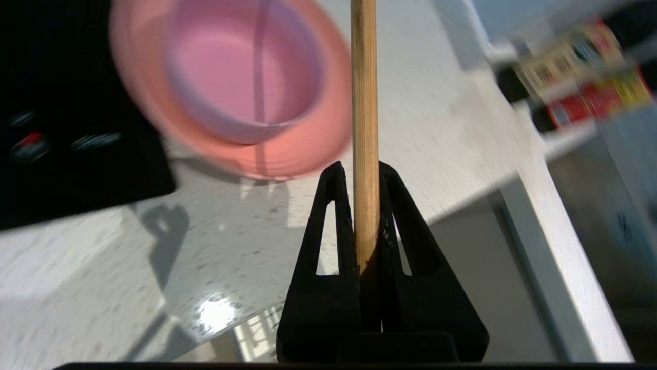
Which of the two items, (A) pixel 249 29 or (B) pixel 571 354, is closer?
(A) pixel 249 29

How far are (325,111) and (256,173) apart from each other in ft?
0.328

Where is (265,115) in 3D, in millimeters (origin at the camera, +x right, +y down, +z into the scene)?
(-52, -62, 278)

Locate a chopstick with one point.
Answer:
(365, 128)

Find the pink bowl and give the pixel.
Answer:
[241,72]

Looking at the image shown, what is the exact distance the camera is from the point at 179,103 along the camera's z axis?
0.232m

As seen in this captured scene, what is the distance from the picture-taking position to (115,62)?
23.5 cm

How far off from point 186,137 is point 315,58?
126mm

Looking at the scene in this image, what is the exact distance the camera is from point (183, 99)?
0.228 meters

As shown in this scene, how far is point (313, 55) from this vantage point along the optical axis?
28.0 centimetres

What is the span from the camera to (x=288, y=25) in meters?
0.281

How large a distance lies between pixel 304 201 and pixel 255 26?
0.507ft

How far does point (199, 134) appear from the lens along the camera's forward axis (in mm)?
233

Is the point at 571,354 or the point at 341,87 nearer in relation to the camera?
the point at 341,87

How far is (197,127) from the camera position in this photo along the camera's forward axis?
0.234 metres

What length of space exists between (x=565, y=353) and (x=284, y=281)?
1.642 feet

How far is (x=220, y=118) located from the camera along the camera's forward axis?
221 millimetres

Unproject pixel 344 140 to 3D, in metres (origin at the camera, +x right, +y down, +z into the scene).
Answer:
(0.014, -0.044, 0.301)
